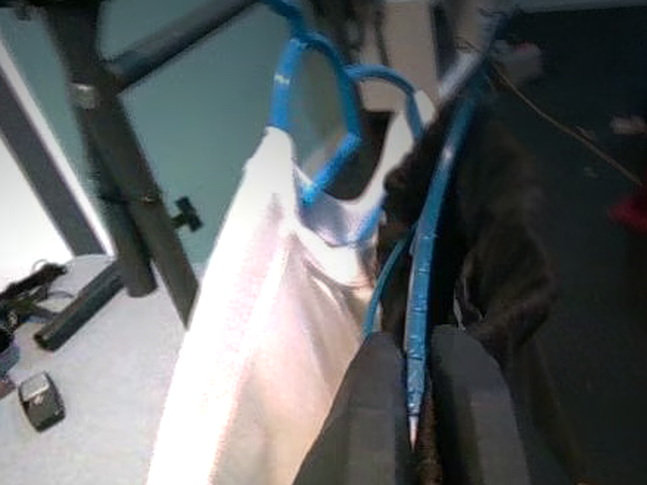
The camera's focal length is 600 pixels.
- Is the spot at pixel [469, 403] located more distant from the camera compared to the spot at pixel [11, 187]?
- nope
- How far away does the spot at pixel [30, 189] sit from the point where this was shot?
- The camera is separated from the spot at pixel [30, 189] by 115.3 centimetres.
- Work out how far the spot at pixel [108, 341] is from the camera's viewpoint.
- The depth of the spot at pixel [108, 341] is 89.9 centimetres.
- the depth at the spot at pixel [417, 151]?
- Along the camera's viewing axis, the spot at pixel [417, 151] is 15.4 centimetres out.
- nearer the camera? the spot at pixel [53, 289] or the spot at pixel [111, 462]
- Comparing the spot at pixel [53, 289] with the spot at pixel [111, 462], the nearer to the camera is the spot at pixel [111, 462].
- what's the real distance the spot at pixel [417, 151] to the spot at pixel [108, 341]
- The segment joining the spot at pixel [417, 151] and the spot at pixel [108, 341] has a length of 83.6 centimetres.
